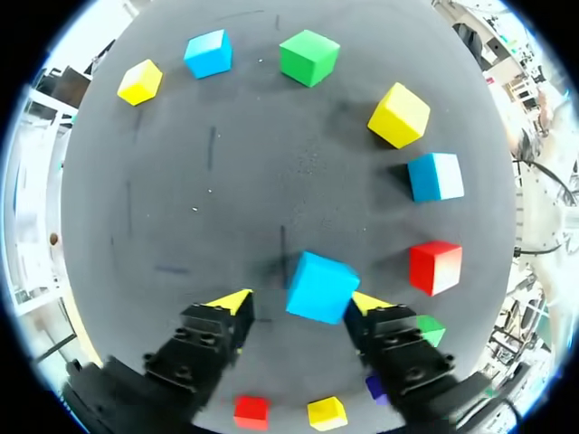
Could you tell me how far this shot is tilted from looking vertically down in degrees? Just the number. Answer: 1
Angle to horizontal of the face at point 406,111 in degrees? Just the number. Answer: 3
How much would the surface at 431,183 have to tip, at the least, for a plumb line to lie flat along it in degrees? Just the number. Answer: 0
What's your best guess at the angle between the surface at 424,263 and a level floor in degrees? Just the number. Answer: 90
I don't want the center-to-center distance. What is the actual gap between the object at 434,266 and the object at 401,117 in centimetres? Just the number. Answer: 7.0
